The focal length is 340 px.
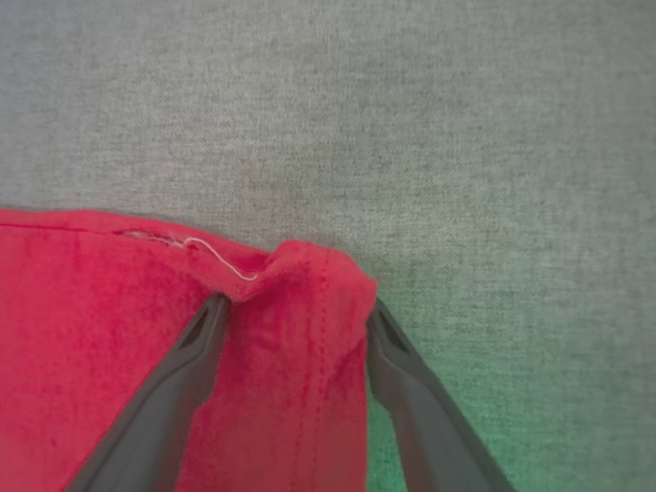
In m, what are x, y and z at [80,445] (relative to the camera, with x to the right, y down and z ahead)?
(-0.073, 0.060, 0.091)

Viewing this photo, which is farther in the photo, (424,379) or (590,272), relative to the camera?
(590,272)

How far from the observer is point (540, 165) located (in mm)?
102

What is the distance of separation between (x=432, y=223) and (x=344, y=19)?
0.07 meters

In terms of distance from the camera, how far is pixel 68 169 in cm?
10.6

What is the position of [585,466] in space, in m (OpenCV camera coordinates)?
(0.066, 0.057, 0.092)

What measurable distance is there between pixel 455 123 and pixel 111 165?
0.11 meters

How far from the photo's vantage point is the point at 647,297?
97 mm

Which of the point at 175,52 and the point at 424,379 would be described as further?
the point at 175,52

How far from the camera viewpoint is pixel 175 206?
0.10m

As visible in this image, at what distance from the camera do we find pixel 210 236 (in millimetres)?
98

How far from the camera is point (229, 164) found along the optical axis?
0.342 feet

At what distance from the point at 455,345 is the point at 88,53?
0.522ft

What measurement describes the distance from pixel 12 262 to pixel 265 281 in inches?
3.43

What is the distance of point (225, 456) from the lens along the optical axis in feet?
0.30

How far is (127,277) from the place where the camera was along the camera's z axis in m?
0.10

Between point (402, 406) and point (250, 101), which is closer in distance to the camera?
point (402, 406)
